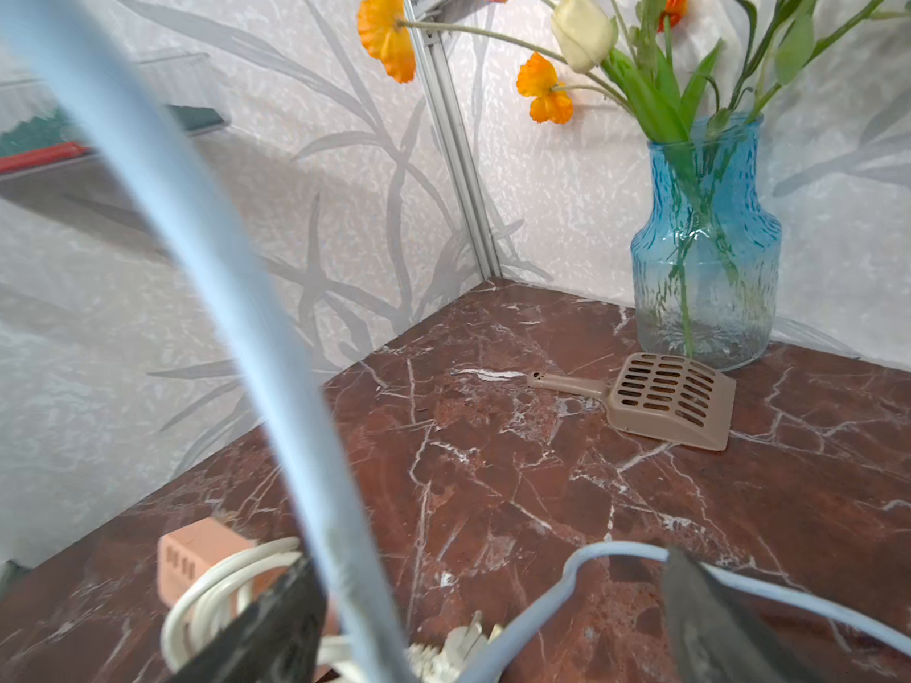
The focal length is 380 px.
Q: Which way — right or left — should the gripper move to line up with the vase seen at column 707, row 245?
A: right
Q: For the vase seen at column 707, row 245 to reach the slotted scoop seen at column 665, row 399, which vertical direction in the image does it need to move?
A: down
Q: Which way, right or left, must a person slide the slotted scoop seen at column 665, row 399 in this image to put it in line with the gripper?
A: left
